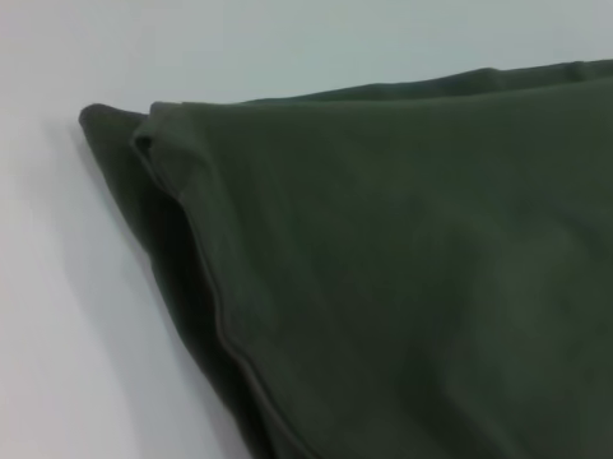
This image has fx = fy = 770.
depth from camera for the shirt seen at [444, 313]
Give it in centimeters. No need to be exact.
27 centimeters
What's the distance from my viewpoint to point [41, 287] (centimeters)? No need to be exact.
24 centimeters
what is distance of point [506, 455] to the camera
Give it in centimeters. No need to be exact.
25 centimeters
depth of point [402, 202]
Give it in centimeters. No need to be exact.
29 centimeters
